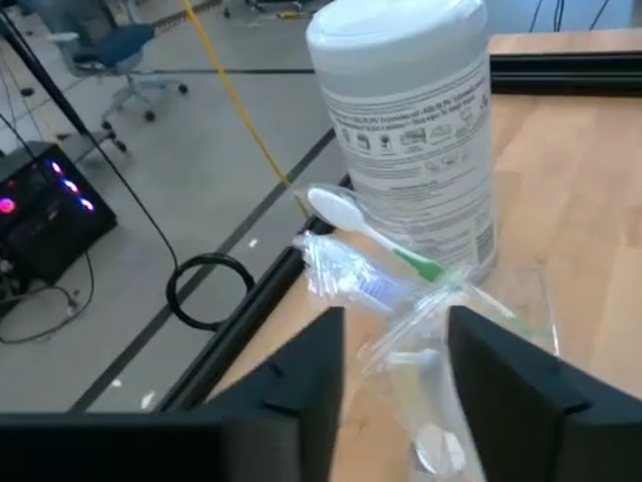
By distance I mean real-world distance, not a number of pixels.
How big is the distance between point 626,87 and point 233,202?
1.849 meters

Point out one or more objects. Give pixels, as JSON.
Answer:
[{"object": "upright toothbrushes", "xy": [424, 334]}, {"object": "wrapped brush tops", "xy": [407, 382]}]

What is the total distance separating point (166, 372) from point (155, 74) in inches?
115.81

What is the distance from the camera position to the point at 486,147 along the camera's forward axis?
0.268 m

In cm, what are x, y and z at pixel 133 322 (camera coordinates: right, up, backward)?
(-72.9, -31.6, -174.0)

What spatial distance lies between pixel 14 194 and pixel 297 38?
8.027 feet

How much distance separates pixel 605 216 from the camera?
34.8 cm

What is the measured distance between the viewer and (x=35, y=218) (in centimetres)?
205.0

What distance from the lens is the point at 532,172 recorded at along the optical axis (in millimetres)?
413

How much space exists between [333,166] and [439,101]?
6.211 ft

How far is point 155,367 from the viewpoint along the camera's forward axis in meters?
1.532

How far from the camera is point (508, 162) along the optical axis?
17.08 inches

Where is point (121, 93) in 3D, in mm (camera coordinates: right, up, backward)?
(-1534, 1140, -3454)

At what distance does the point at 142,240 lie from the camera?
2138 millimetres

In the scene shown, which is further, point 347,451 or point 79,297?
point 79,297

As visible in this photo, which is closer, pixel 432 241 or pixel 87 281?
pixel 432 241

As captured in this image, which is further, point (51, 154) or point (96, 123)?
point (96, 123)

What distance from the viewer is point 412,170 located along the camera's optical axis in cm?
25.9
